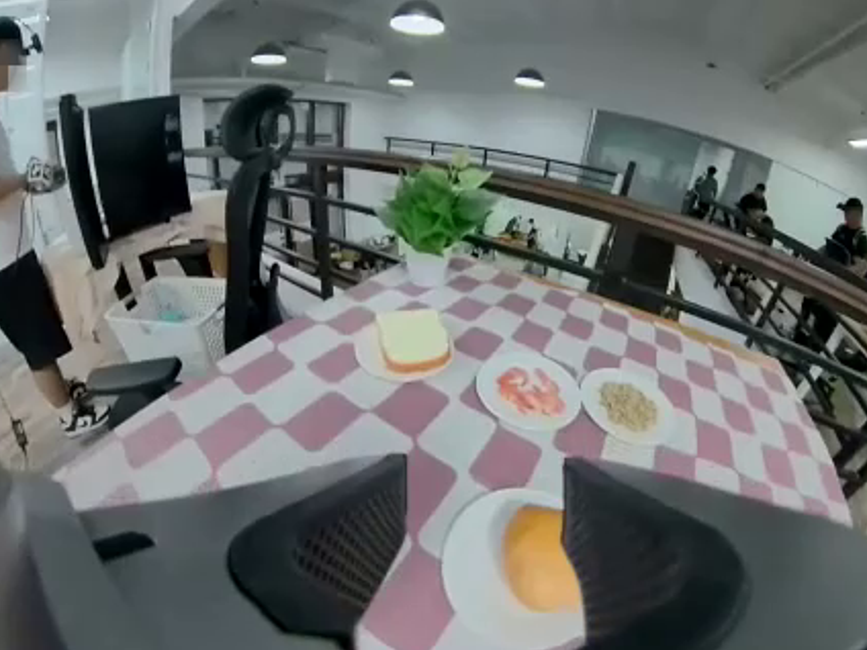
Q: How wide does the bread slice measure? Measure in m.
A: 0.108 meters
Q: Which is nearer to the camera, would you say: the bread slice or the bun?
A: The bun
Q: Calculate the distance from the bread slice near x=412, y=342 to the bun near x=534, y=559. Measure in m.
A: 0.325 meters
